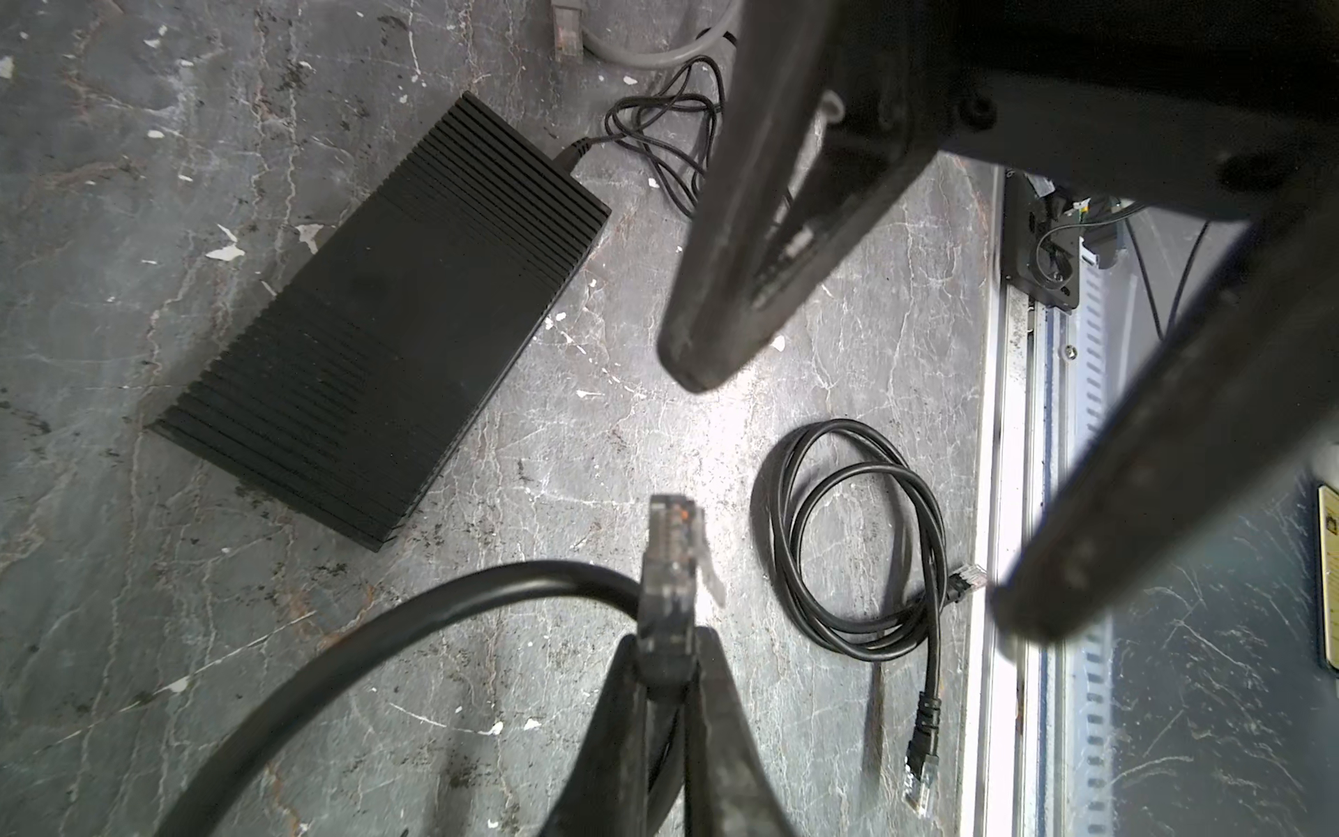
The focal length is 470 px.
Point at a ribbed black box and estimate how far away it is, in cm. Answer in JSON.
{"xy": [337, 405], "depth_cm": 14.3}
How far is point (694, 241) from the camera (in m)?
0.063
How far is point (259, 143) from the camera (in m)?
0.168
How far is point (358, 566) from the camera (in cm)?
16.1
